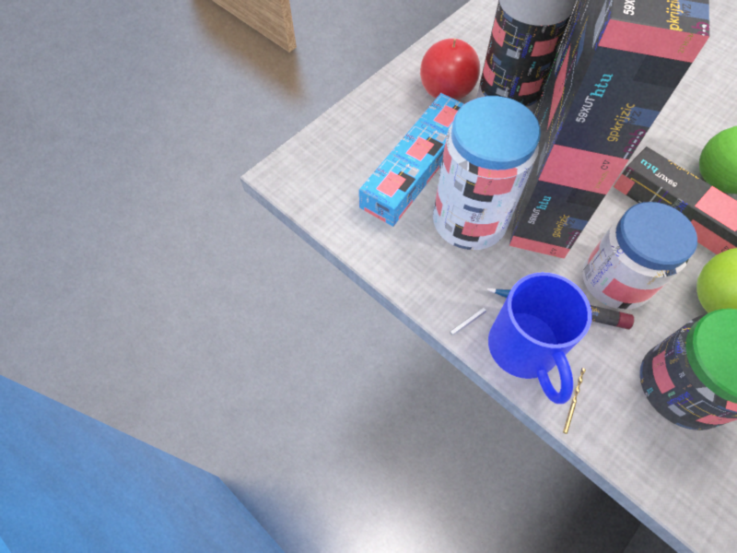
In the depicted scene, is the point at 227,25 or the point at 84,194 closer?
the point at 84,194

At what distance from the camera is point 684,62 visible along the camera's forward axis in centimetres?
33.7

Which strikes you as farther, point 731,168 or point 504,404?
point 731,168

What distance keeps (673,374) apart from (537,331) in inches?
4.86

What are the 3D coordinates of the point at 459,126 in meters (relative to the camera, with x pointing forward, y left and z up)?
(0.456, -0.080, 0.132)

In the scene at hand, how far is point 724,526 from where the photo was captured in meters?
0.44

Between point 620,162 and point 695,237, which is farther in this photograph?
point 695,237

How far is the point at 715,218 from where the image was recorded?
1.772 feet

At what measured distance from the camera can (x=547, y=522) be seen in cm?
124.5

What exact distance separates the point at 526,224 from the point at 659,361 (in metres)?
0.17

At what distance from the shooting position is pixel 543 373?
0.48m

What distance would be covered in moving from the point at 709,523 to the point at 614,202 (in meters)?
0.34

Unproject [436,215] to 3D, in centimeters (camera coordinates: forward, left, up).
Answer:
(56.2, -7.3, 6.6)

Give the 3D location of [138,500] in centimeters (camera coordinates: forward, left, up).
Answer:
(59.3, 26.3, -25.7)

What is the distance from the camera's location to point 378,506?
1265 millimetres

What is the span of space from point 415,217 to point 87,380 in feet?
4.00

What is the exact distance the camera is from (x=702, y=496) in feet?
1.48

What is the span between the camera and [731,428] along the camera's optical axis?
47.8cm

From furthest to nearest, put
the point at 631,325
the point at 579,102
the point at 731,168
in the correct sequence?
1. the point at 731,168
2. the point at 631,325
3. the point at 579,102

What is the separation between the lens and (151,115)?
1875mm

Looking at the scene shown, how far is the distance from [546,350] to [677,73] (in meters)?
0.22

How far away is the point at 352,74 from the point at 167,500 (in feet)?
5.48

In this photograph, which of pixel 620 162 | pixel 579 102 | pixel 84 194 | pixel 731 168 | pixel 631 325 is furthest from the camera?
pixel 84 194
